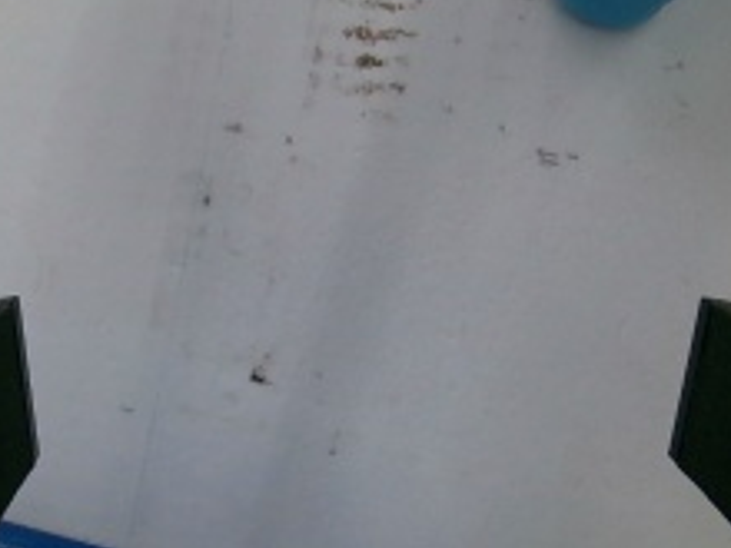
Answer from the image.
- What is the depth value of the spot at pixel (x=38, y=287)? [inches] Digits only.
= 11.7
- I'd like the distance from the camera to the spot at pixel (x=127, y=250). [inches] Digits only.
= 11.7
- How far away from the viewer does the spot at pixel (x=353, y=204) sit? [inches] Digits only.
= 11.7
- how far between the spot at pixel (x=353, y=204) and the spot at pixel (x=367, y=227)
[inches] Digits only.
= 0.4
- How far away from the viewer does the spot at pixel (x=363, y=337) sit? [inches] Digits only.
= 11.6
